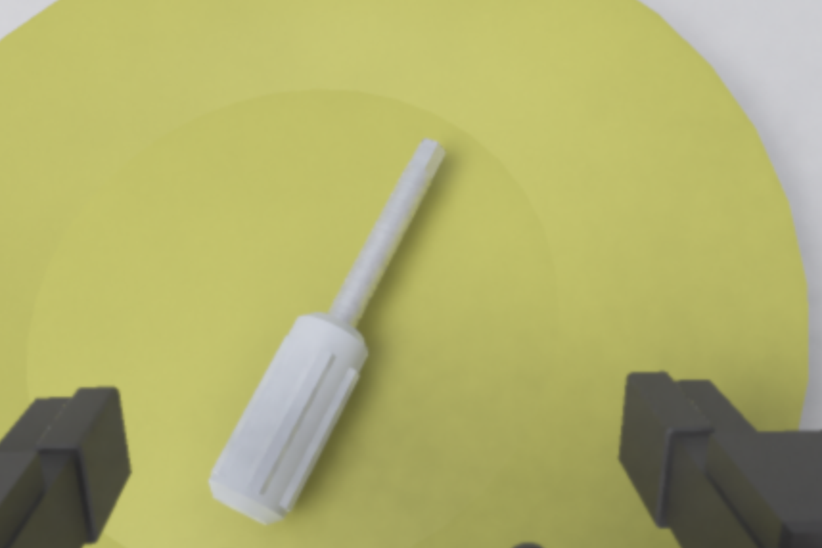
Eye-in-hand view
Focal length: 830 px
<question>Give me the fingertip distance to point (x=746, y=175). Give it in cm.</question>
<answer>Approximately 12.5 cm.</answer>
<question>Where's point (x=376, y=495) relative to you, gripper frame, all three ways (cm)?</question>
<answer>Travel 0.1 cm right, 4.3 cm down and 4.3 cm forward.</answer>
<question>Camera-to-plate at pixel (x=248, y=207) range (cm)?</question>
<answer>Close to 25.2 cm.</answer>
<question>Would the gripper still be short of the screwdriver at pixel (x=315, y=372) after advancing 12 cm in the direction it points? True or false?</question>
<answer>False.</answer>
